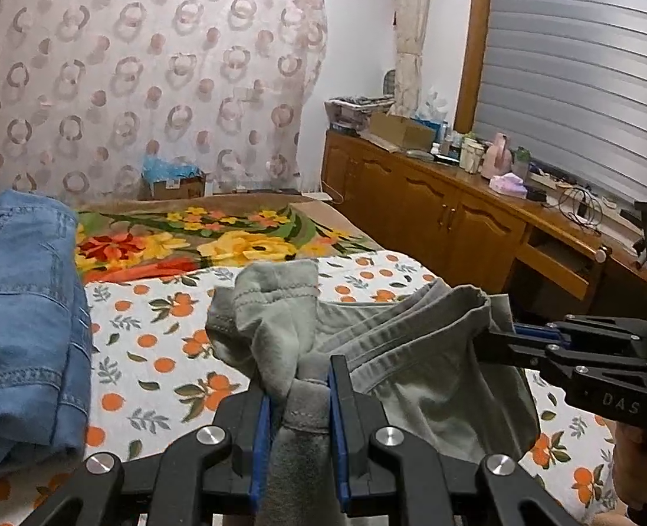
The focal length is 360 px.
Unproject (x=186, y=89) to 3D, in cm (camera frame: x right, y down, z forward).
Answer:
(-72.5, -95.1, 173.2)

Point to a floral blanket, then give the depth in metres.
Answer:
[204, 236], 1.164 metres

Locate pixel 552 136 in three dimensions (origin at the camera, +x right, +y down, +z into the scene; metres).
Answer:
(1.104, -0.616, 1.431)

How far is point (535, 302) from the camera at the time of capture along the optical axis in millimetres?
1464

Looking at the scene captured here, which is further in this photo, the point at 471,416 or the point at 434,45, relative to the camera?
the point at 434,45

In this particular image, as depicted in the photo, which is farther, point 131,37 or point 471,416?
point 131,37

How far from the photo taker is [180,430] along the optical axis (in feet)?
0.789

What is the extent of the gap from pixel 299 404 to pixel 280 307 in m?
0.036

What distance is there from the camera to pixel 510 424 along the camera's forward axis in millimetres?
153

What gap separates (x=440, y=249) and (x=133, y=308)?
1.455 meters

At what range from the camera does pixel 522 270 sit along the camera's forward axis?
134.4cm

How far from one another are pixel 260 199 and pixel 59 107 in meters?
1.193

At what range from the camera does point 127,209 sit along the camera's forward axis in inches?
48.67

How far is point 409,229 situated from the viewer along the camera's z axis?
5.813 ft

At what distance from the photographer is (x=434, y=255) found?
5.396 ft

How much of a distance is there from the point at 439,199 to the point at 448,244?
0.208 meters

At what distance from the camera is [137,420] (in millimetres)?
240

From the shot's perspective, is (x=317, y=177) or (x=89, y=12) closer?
(x=89, y=12)
